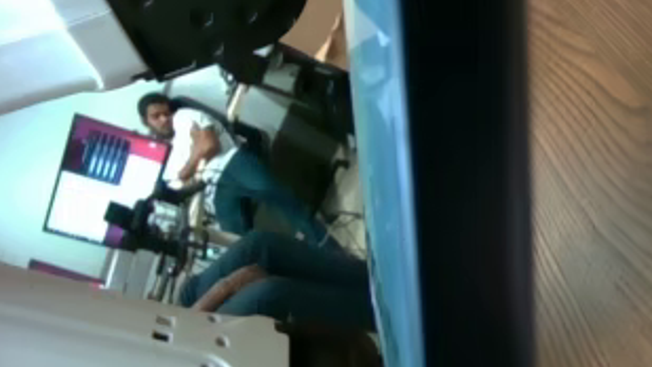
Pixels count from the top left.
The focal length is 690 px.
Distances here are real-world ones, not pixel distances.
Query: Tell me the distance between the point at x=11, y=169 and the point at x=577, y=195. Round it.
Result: 359 cm
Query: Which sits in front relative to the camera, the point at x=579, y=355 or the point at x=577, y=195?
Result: The point at x=579, y=355
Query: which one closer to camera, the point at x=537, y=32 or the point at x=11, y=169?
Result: The point at x=537, y=32
